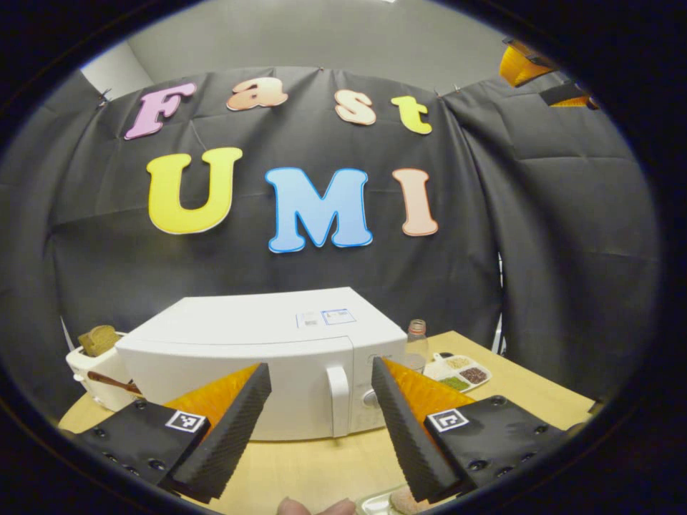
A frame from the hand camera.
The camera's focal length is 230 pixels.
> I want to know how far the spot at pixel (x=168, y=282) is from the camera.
58.0cm
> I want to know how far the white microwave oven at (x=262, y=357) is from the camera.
24.4cm
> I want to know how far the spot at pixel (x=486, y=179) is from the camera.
94.9cm
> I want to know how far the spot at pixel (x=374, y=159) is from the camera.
88.0cm
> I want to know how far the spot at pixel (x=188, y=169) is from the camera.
60.6cm
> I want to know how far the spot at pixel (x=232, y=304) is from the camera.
43.0cm
